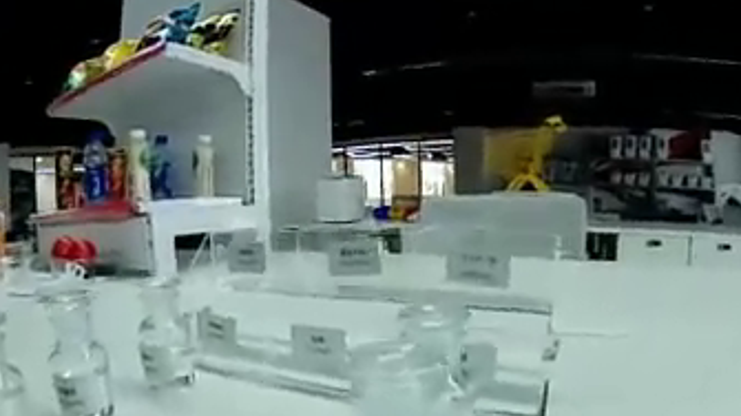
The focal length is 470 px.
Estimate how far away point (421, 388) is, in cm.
15.6
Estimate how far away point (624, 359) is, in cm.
38.2
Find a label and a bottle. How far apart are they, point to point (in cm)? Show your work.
Label: at (470, 266), depth ≈ 35.0 cm
Bottle: at (76, 359), depth ≈ 28.4 cm
Difference across the image ≈ 29.2 cm
Depth difference = 35.0 - 28.4 = 6.6 cm
Total distance = √(difference across the image² + depth difference²) = √(29.2² + 6.6²) = 29.9 cm
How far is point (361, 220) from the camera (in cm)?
298.0
